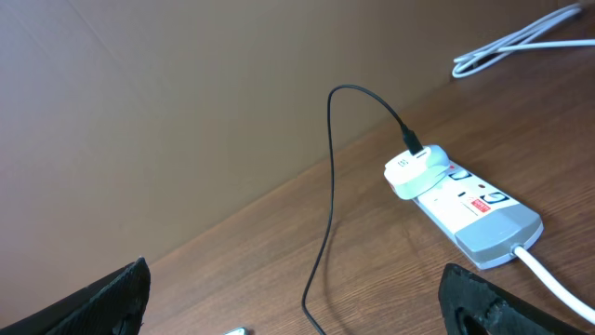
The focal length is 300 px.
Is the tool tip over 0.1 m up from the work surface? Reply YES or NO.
YES
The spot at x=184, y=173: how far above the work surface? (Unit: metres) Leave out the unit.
0.134
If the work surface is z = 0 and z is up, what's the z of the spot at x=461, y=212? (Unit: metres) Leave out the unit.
0.025
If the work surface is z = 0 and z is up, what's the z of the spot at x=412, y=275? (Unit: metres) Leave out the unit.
0.000
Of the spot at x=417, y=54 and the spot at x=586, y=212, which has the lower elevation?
spot at x=586, y=212
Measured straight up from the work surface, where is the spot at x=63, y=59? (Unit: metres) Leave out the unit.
0.423
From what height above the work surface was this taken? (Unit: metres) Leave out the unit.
0.246
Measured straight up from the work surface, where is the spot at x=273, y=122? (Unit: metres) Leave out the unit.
0.121
